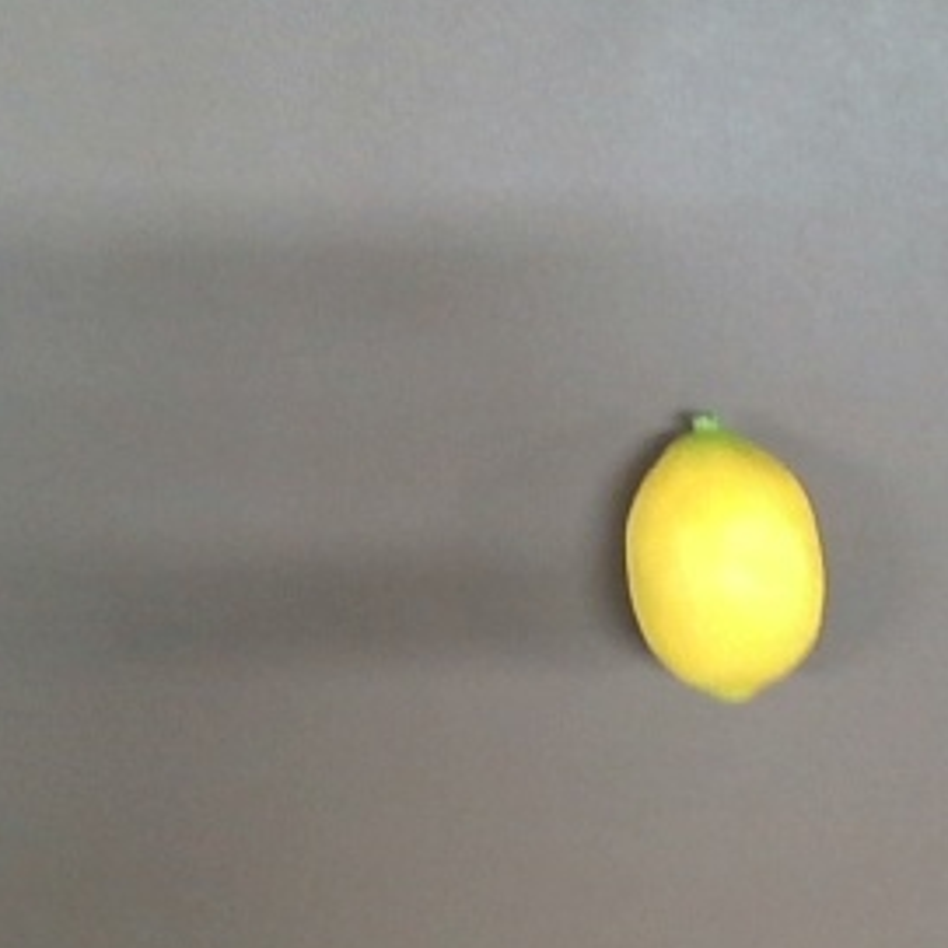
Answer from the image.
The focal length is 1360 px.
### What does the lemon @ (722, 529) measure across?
74 millimeters.

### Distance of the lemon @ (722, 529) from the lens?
403 millimeters.

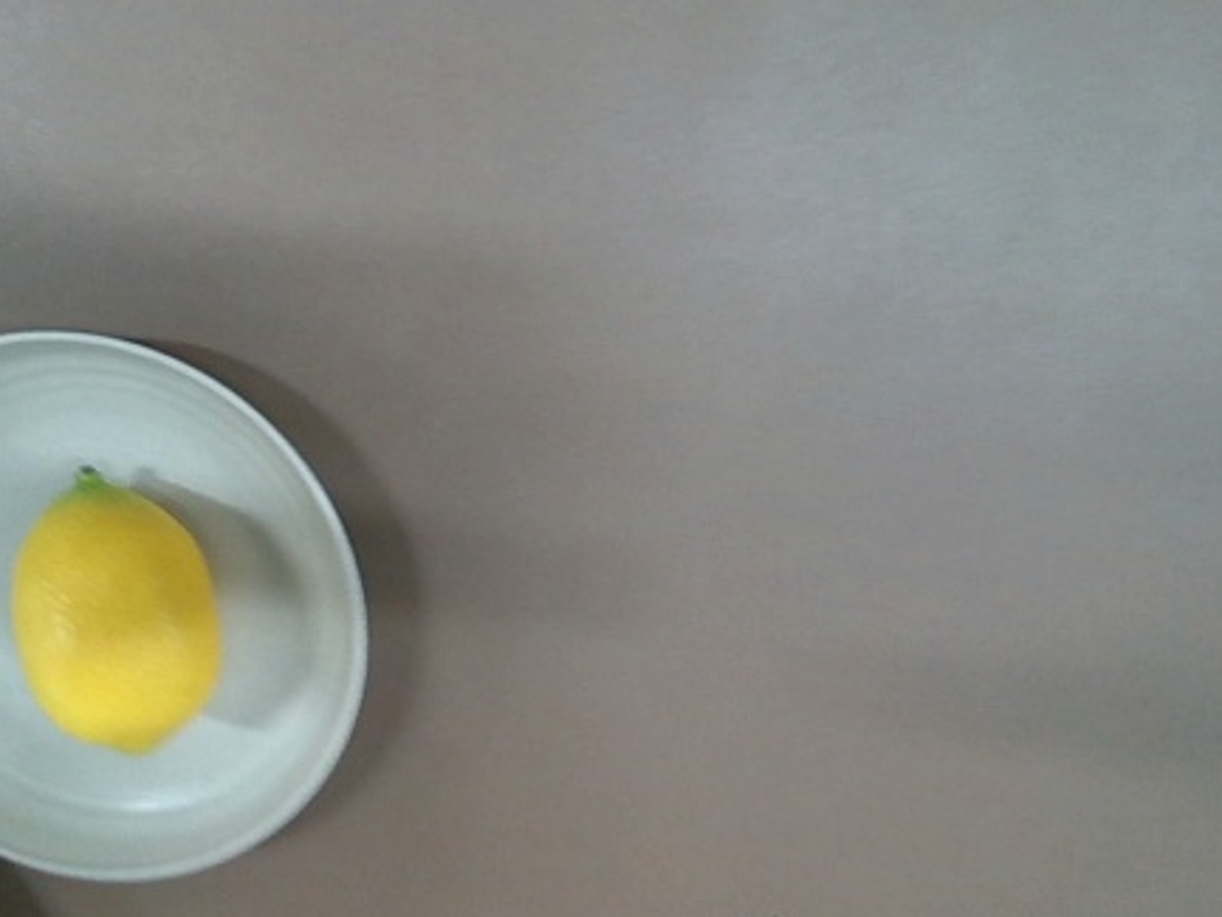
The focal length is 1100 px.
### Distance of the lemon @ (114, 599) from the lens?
323 millimeters.

